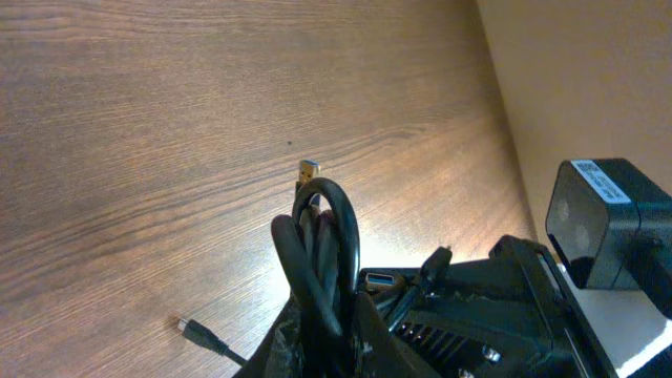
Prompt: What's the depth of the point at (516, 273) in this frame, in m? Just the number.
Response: 0.168

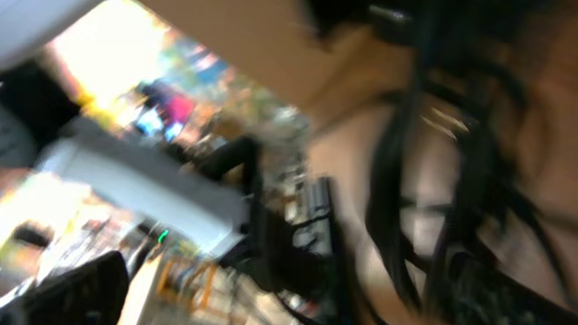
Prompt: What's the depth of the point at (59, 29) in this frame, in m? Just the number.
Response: 0.227

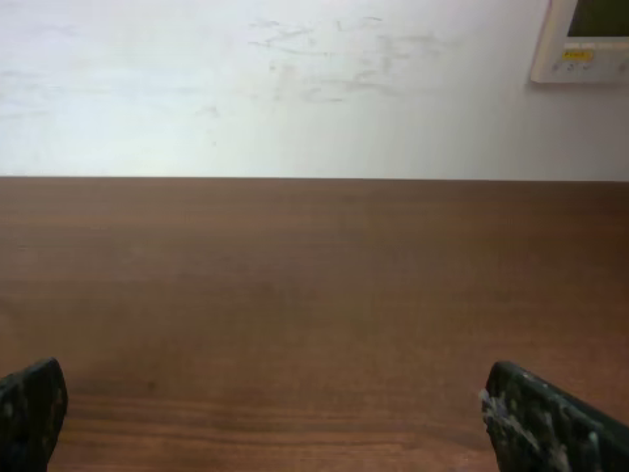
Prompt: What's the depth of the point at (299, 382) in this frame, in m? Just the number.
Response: 0.305

